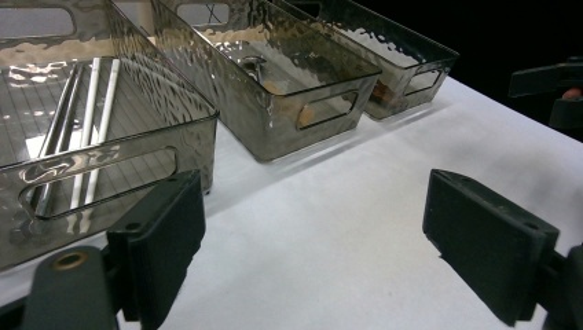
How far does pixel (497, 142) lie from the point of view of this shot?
It's 0.417 m away.
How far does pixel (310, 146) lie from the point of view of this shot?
It's 0.326 m away.
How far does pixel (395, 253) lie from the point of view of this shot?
It's 0.245 m away.
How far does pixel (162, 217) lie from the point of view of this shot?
It's 0.068 m away.
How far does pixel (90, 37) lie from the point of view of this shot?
It's 0.351 m away.
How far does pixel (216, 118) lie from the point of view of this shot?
It's 0.207 m away.
